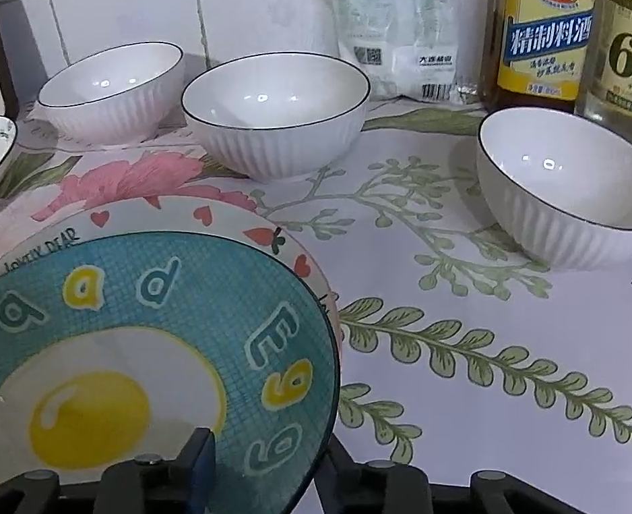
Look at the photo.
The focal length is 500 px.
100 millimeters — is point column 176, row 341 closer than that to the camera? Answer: no
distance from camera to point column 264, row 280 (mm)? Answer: about 199 millimeters
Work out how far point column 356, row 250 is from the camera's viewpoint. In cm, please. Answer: about 28.1 centimeters
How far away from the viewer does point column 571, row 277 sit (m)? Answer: about 0.267 meters
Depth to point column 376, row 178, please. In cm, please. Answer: about 33.0 centimeters
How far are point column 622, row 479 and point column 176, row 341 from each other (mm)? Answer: about 210 millimeters
